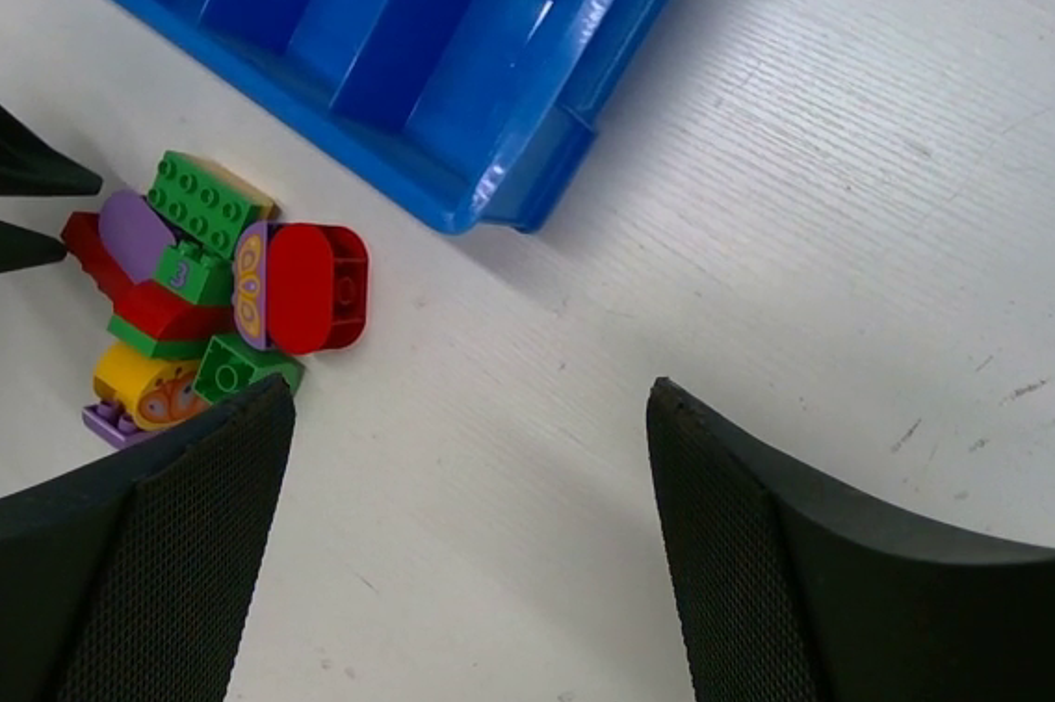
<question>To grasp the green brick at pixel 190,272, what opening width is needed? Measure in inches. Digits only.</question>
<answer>1.0</answer>
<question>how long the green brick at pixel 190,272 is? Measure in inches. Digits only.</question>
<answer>1.5</answer>
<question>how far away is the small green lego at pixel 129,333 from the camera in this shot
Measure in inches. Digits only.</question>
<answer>13.7</answer>
